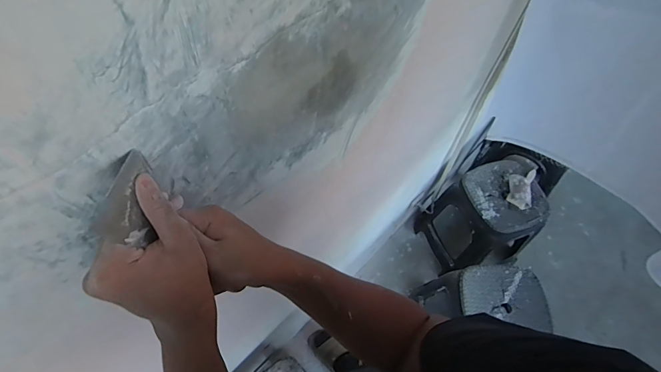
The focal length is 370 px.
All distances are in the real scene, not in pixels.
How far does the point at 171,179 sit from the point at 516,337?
3.886 ft

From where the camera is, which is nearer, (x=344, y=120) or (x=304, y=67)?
(x=304, y=67)

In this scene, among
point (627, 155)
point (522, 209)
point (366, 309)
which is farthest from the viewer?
point (522, 209)

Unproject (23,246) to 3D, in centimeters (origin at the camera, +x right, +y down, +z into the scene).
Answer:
(-22.5, 4.4, 27.3)

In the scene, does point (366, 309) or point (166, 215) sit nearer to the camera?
point (166, 215)

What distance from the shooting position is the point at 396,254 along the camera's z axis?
5.901 ft

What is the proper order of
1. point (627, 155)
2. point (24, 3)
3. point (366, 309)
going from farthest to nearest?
point (627, 155) > point (366, 309) > point (24, 3)

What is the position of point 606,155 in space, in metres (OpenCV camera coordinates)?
(0.677, -0.076, 0.911)

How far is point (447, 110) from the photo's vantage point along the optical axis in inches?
41.01

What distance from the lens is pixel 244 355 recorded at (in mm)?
1161

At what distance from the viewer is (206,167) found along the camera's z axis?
14.79 inches

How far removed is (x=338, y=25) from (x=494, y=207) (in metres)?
1.193

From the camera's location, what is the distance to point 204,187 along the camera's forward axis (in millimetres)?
392

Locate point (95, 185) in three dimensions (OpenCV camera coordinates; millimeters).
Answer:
(-179, 0, 284)

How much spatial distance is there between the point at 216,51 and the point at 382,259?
5.251 ft

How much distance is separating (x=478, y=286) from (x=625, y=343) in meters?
1.157

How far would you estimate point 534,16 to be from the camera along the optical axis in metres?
0.843

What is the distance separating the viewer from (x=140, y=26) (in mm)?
232

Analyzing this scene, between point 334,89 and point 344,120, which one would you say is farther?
point 344,120

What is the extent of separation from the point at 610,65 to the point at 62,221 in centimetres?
95.9

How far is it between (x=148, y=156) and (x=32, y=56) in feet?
0.381

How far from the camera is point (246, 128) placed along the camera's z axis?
0.378 m

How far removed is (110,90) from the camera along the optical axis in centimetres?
24.4
